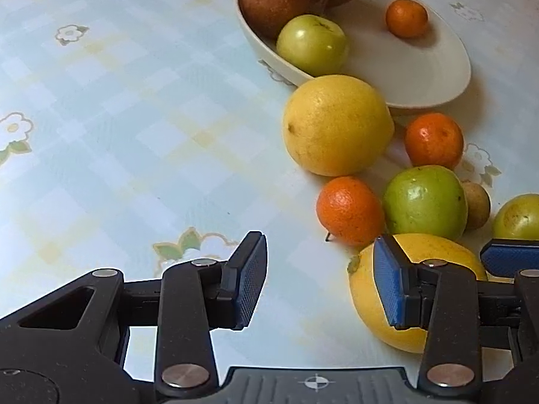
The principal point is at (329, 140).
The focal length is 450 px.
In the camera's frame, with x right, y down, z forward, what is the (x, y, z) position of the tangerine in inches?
(2.9, -3.7, 13.9)
